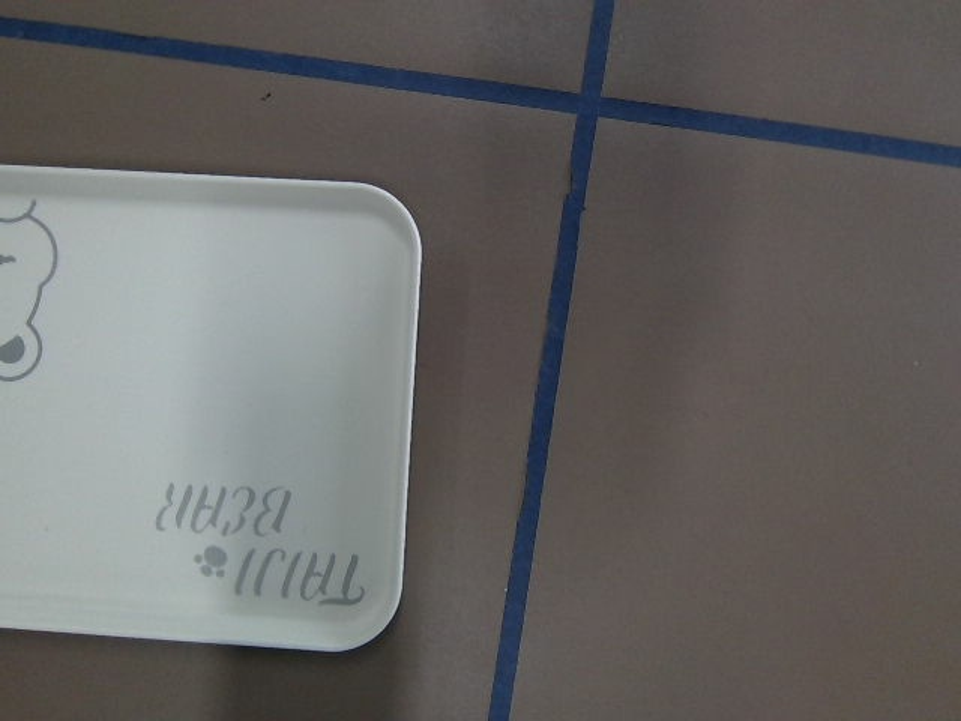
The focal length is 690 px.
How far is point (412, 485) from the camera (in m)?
0.34
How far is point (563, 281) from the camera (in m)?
0.34
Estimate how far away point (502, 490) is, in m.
0.34
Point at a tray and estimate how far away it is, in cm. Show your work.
Location: (207, 331)
Opposite edges: (189, 640), (212, 176)
Apparent size = sqrt((212 - 189)^2 + (640 - 176)^2) = 465 px
Physical size ≈ 22.7 cm
Distance = focal length * physical size / apparent size = 690 * 22.7 / 465 = 33.7 cm
